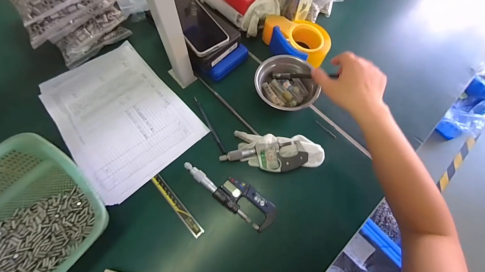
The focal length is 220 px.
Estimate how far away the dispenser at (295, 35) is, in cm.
51.2
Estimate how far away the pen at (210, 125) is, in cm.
45.9
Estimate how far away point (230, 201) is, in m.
0.393
